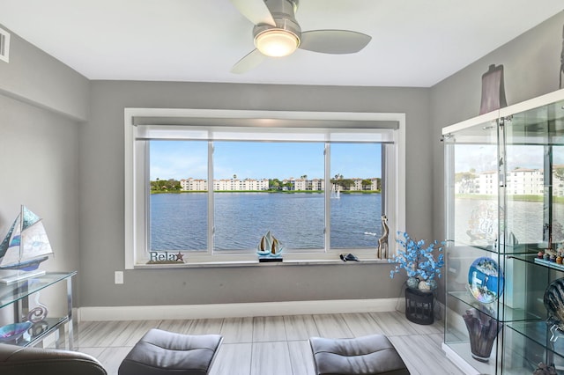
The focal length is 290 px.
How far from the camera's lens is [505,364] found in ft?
6.21

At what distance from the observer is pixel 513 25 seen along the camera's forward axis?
77.0 inches

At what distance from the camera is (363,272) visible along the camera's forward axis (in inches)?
123

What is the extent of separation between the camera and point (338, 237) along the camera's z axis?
328 cm

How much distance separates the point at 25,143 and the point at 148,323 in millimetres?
1948

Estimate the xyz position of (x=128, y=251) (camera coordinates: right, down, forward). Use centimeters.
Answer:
(-158, 66, 292)

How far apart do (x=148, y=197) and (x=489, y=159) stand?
314cm

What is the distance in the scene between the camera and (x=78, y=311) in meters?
2.90

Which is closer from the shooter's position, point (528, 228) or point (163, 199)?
point (528, 228)

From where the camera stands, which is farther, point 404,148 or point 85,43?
point 404,148

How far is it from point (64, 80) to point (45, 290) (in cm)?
188

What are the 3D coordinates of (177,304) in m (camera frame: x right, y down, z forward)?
(-1.09, 1.22, 2.97)

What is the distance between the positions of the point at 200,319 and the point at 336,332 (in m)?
1.38

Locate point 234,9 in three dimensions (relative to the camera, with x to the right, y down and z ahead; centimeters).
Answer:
(-29, -111, 177)

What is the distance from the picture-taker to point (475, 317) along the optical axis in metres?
2.15

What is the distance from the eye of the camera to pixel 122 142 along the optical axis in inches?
116

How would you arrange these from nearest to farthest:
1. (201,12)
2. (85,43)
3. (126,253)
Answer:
(201,12) → (85,43) → (126,253)

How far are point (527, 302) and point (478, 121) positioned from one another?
1267 millimetres

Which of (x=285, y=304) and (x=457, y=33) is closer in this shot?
(x=457, y=33)

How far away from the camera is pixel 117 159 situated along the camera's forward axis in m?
2.94

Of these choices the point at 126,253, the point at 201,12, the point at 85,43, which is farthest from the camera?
the point at 126,253

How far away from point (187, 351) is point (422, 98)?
3.26m

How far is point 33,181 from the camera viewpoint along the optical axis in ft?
7.80
